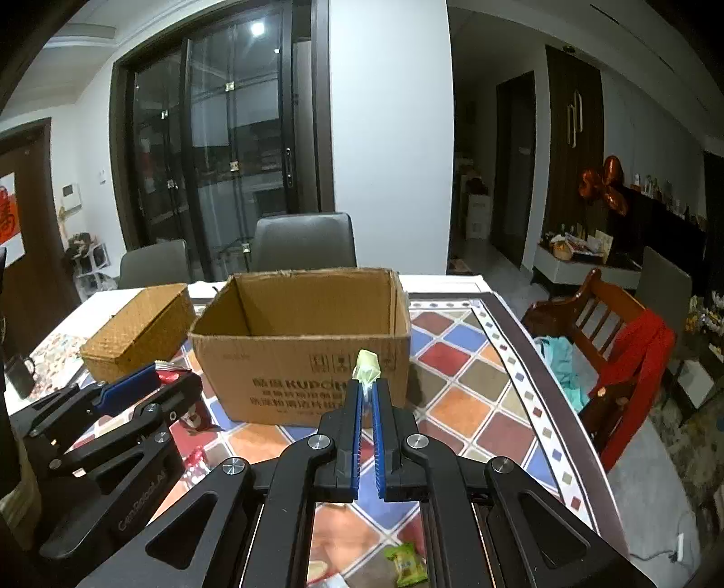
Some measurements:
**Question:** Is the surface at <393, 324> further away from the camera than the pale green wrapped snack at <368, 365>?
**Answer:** Yes.

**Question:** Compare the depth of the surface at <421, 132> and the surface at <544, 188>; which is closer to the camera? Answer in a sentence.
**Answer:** Between the surface at <421, 132> and the surface at <544, 188>, the one closer to the camera is the surface at <421, 132>.

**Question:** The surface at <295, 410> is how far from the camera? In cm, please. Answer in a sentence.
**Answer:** The surface at <295, 410> is at a depth of 30.7cm.

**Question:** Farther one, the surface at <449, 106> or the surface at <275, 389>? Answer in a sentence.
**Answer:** Comparing how far the surface at <449, 106> and the surface at <275, 389> are from the camera, the farther is the surface at <449, 106>.

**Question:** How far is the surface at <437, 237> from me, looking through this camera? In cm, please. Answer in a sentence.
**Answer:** The surface at <437, 237> lies at roughly 140.5cm from the camera.

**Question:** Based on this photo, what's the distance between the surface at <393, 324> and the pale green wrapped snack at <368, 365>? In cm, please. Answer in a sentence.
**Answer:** distance from the surface at <393, 324> to the pale green wrapped snack at <368, 365> is roughly 25.2cm

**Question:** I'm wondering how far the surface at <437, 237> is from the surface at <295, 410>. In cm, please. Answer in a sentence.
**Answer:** The straight-line distance between the surface at <295, 410> and the surface at <437, 237> is 129.2cm.

